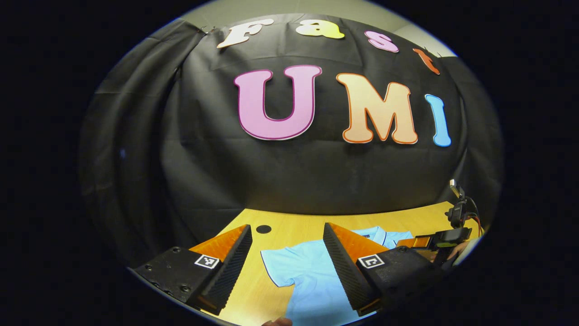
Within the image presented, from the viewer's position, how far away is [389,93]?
38.4 centimetres

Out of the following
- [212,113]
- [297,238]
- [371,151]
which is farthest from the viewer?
[212,113]

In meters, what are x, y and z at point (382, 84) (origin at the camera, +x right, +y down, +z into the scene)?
(0.361, -0.352, 0.387)

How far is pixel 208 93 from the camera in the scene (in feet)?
1.540

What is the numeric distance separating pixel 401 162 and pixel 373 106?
252 mm

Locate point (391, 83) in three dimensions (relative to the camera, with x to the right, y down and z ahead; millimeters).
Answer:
(404, -366, 377)

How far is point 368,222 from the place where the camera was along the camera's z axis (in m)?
0.418

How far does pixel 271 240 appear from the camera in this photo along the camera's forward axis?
367mm

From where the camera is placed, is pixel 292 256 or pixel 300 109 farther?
pixel 300 109

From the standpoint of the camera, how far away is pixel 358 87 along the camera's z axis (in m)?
0.401

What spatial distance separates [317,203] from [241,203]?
0.302 meters

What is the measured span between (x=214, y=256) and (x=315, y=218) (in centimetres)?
46.1

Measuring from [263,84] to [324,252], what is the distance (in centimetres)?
62.7

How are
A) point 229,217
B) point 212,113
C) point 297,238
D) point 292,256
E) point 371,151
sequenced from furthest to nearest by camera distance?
point 229,217 > point 212,113 > point 371,151 > point 297,238 > point 292,256

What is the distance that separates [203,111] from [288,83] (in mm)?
361

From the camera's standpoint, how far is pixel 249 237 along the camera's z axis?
0.409ft

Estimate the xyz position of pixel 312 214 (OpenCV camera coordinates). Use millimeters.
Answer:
(86, 211, 512)

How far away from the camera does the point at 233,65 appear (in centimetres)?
45.5

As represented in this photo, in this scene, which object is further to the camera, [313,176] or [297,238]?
[313,176]

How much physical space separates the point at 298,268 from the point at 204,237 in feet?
1.834

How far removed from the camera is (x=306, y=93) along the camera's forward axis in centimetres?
42.2

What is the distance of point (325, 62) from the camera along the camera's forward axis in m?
0.413

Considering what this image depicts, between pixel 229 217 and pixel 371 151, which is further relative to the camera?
pixel 229 217
